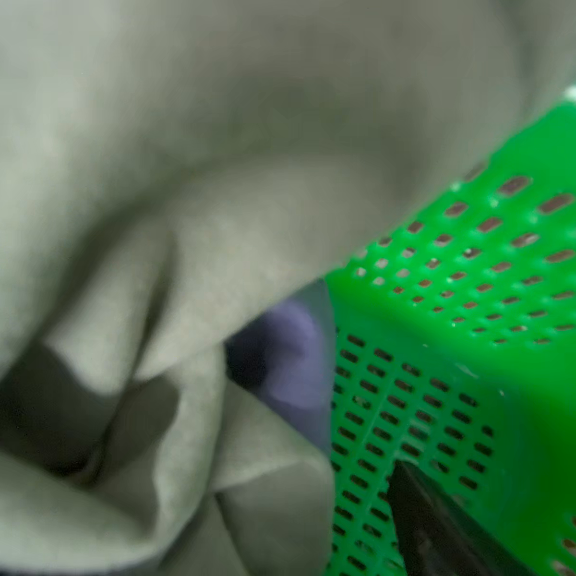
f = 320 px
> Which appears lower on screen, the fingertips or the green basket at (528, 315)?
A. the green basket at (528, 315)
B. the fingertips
B
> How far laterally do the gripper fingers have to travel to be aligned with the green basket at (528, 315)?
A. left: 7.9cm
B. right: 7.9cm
B
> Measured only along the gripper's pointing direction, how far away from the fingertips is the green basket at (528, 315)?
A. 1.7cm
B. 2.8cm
A
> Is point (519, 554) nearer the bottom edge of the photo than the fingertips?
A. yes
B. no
A
